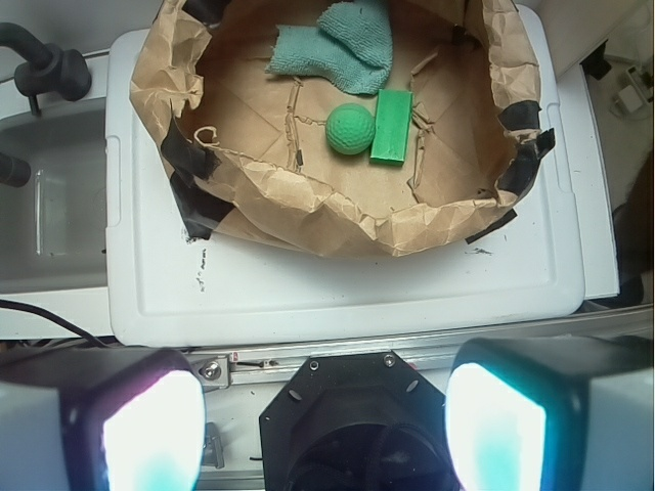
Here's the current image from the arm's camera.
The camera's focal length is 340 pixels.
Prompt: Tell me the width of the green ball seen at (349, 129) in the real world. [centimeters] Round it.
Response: Looks like 4cm.

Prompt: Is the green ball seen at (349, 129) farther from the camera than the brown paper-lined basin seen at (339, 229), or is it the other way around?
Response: The green ball is the more distant one.

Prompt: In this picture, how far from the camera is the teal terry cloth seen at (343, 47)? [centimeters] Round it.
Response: Its depth is about 28cm.

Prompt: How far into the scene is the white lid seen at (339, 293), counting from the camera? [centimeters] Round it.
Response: 28cm or so.

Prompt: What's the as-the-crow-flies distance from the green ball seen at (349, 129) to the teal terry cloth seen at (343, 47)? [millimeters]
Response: It's about 78mm.

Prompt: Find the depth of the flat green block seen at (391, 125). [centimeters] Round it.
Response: 27cm from the camera.

